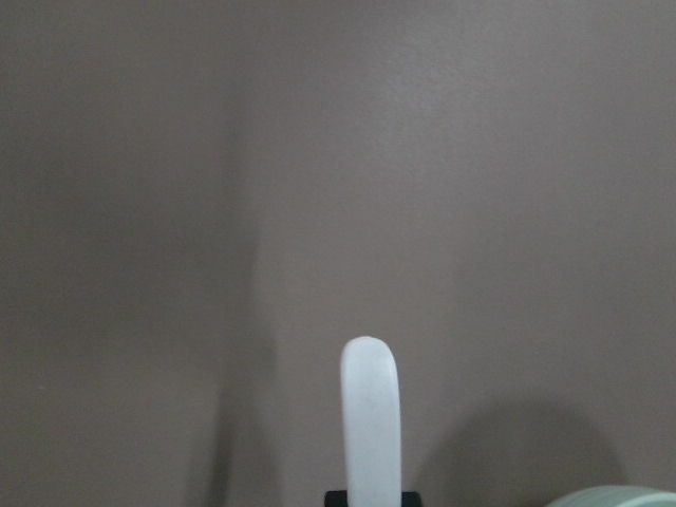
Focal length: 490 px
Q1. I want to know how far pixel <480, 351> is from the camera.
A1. 24.8 cm.

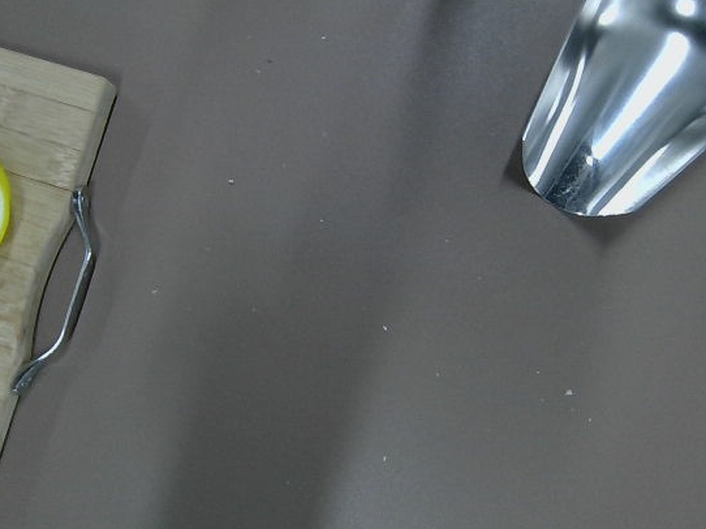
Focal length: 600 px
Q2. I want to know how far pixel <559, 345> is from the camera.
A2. 32.7 cm.

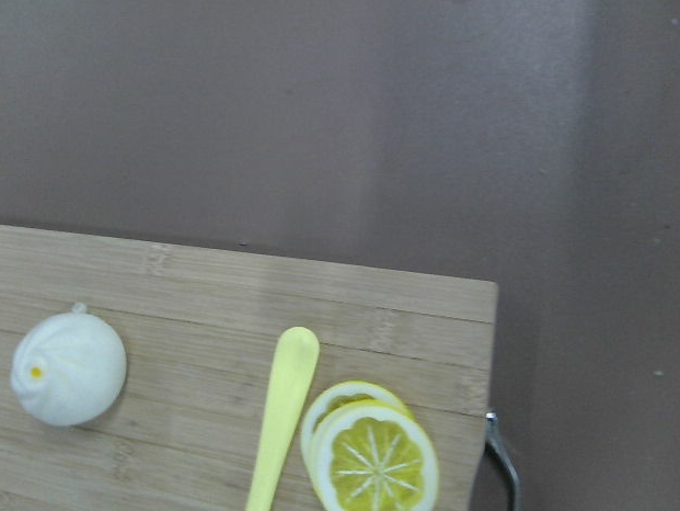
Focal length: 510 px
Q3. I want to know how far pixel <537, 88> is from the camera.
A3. 27.4 cm.

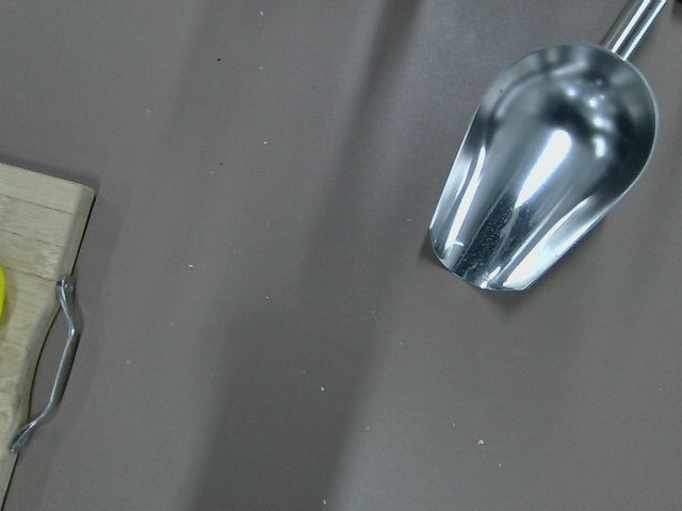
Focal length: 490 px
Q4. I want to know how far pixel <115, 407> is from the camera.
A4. 32.5 cm.

